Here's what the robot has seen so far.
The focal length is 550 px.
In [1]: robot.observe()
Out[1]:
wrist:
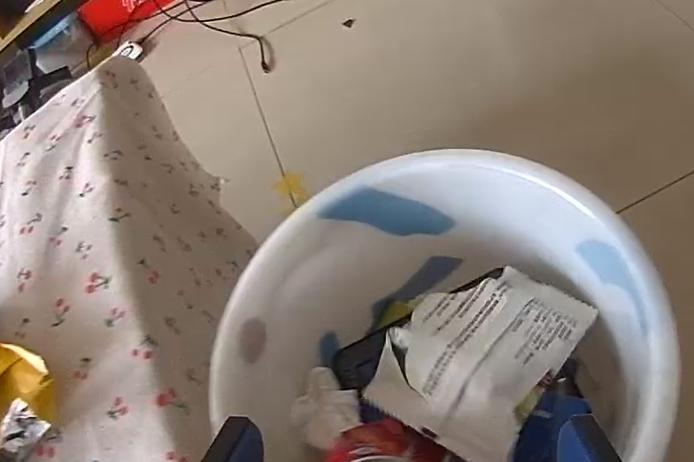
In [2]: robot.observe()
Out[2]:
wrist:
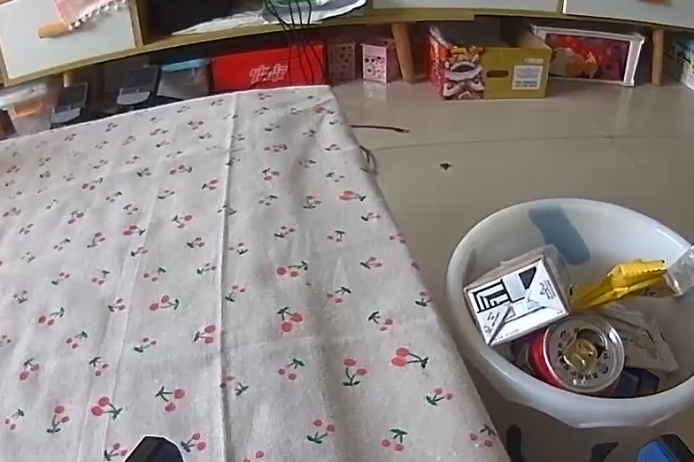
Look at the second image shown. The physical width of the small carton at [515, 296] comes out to 2.1 inches.
